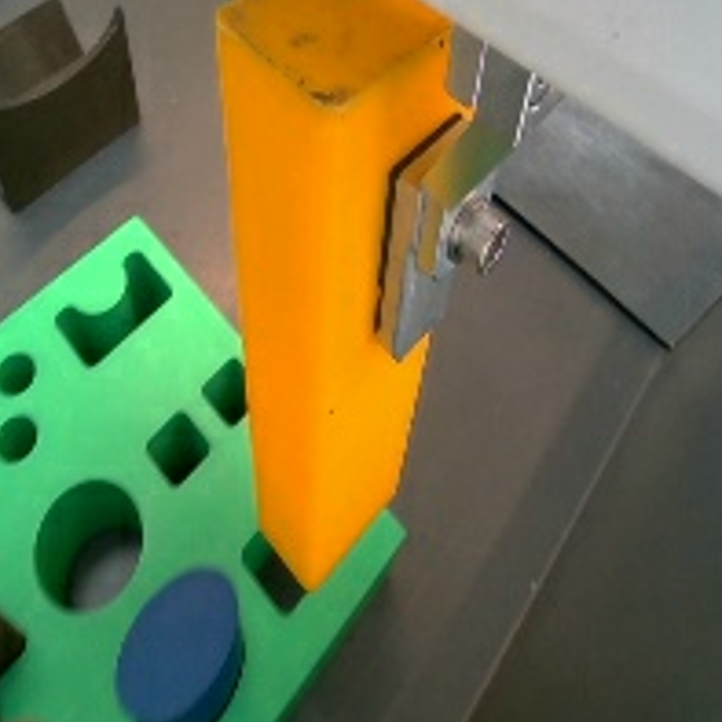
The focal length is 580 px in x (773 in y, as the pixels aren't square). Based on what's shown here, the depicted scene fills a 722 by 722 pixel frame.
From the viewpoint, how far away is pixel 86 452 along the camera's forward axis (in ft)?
0.96

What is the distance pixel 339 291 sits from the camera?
0.411 feet

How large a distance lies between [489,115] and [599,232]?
378 mm

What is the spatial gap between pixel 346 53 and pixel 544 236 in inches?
15.56

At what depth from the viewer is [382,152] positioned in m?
0.11

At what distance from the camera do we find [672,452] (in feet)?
1.11

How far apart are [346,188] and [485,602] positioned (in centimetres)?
27.8

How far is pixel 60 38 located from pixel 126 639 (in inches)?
16.66

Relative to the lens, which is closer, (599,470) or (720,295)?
(599,470)

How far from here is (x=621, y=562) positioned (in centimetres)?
30.4

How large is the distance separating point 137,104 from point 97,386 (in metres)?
0.23

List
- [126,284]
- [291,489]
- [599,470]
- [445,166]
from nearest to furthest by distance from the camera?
[445,166] < [291,489] < [126,284] < [599,470]

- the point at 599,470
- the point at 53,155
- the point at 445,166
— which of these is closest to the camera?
the point at 445,166

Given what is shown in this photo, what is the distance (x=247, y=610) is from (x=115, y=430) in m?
0.10

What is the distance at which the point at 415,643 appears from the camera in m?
0.33

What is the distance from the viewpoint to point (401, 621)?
1.084 feet

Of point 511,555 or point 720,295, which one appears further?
point 720,295

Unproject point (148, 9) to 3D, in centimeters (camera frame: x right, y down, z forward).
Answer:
(-20.2, -25.2, 53.5)

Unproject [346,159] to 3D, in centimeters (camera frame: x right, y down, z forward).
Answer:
(-0.3, -2.8, 10.6)

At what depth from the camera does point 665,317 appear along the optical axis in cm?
44.0

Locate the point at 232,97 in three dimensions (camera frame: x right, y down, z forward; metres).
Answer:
(-0.026, -0.040, 0.114)

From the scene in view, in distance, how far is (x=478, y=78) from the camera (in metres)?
0.11

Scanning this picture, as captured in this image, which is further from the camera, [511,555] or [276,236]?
[511,555]
